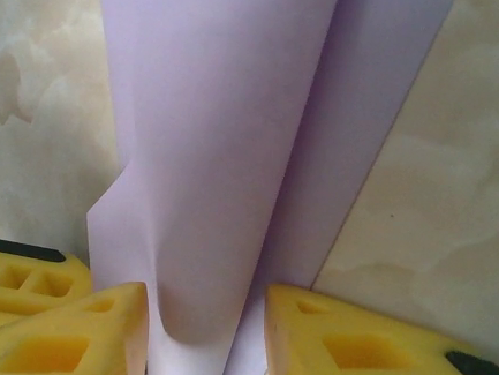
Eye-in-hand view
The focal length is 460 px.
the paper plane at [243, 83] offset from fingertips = Right 0.5 cm, then up 4.7 cm, then forward 0.2 cm
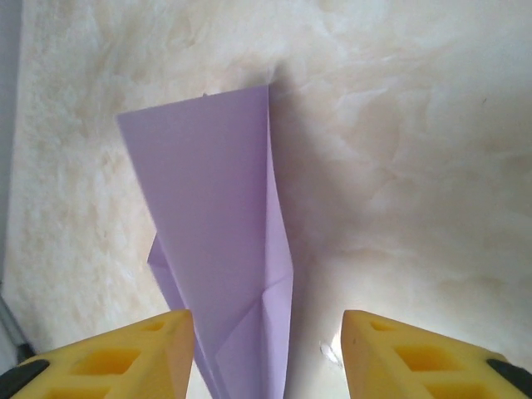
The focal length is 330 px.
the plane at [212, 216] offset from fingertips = Left 2.3 cm, then up 0.6 cm, then forward 5.6 cm
